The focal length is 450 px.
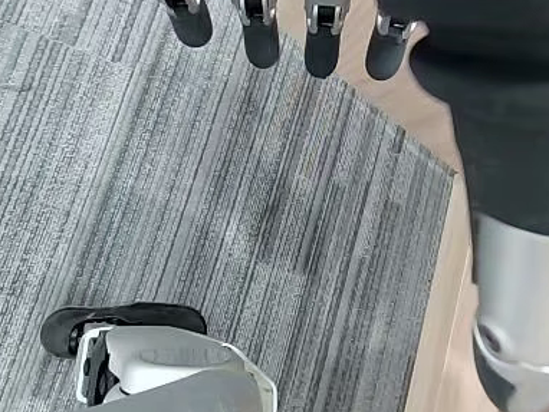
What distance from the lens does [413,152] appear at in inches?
26.94

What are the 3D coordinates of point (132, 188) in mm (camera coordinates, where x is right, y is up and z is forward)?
(-176, 22, 564)

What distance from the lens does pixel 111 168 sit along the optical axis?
0.557m

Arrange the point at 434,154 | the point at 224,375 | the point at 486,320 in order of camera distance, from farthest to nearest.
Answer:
the point at 434,154
the point at 224,375
the point at 486,320

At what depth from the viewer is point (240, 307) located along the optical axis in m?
0.605

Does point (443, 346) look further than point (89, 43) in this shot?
Yes

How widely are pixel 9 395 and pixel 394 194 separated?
55.0 cm

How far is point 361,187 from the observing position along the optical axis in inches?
25.89

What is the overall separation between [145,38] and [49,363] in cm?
40.8

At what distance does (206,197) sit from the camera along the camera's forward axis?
59.0cm

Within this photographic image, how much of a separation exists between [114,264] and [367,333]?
0.364 metres

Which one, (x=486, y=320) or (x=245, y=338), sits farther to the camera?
(x=245, y=338)

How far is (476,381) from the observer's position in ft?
2.116

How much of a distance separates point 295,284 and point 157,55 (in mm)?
357

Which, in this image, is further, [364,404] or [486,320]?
[364,404]

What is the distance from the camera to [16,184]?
1.733 feet

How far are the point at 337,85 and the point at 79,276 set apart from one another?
42.5cm

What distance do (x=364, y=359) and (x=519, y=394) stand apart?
607mm

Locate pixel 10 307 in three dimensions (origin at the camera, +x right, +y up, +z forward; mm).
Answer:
(-298, -114, 528)

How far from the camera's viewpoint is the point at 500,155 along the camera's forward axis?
2.35 inches

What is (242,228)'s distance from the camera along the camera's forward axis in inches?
23.81

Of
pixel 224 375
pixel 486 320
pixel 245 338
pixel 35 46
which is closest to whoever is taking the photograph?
pixel 486 320

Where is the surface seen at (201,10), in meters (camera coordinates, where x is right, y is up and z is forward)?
(-0.027, 0.073, 0.164)
